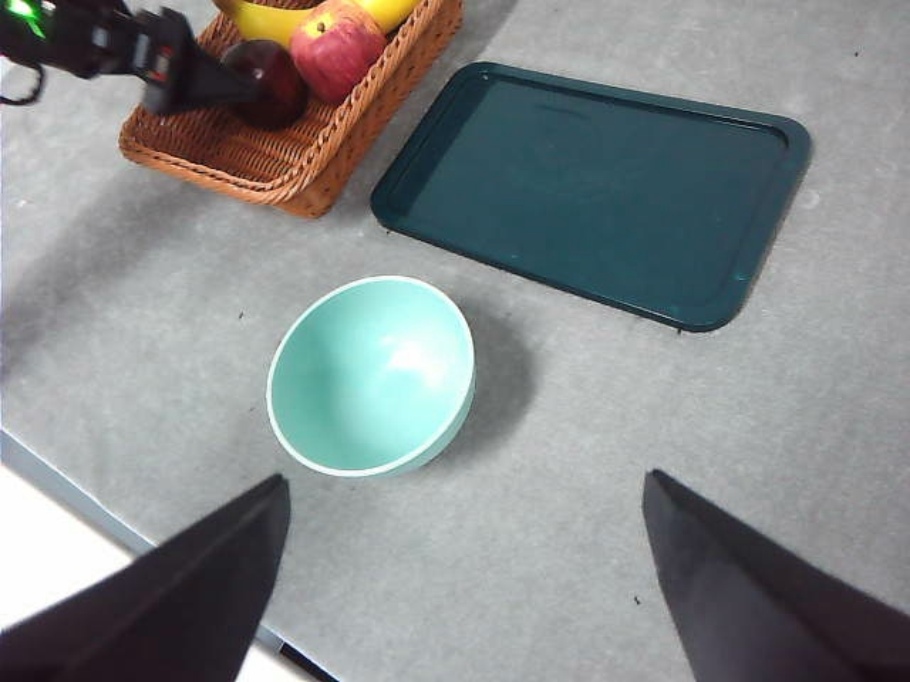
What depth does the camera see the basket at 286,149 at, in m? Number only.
0.520

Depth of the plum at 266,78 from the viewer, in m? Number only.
0.484

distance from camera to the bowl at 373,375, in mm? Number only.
410

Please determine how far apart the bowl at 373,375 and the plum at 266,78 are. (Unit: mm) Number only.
249

